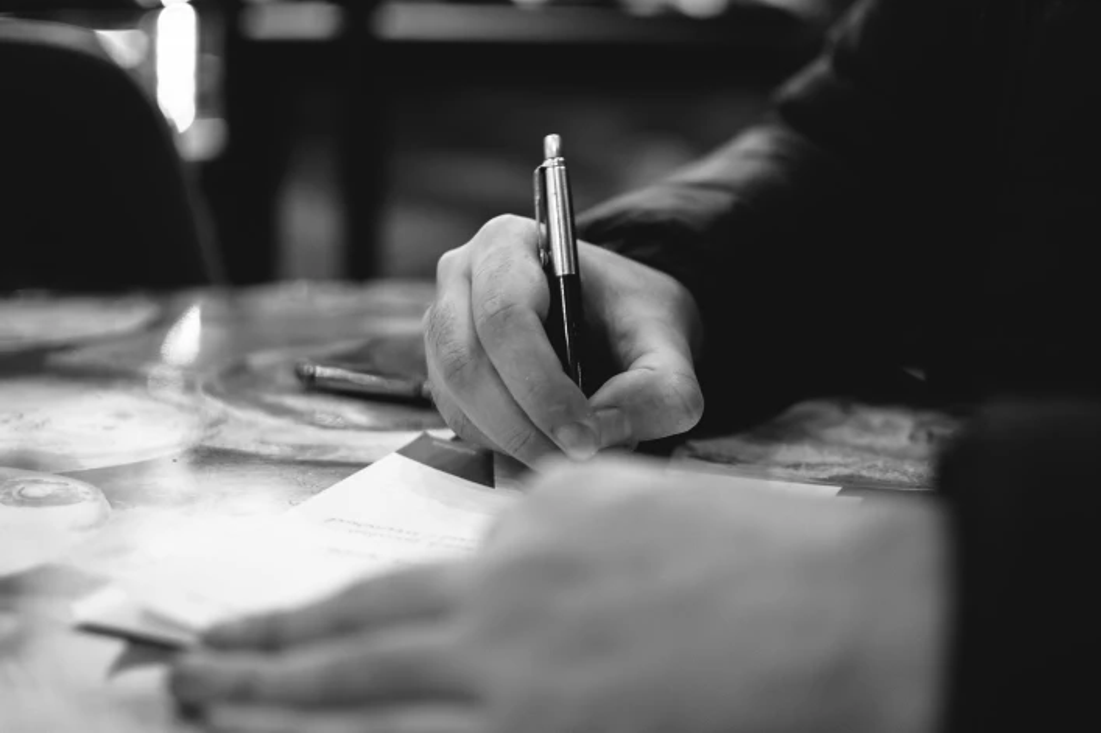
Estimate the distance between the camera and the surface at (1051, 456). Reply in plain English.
It's about 44 centimeters away.
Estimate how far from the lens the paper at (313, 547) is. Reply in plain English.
57 centimeters, roughly.
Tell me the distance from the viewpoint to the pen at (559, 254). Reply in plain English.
That's 67 centimeters.
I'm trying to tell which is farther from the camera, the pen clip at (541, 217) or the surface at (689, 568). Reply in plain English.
It would be the pen clip at (541, 217).
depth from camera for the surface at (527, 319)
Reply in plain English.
Approximately 63 centimeters.
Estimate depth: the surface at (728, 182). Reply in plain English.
The camera is 81 centimeters from the surface at (728, 182).
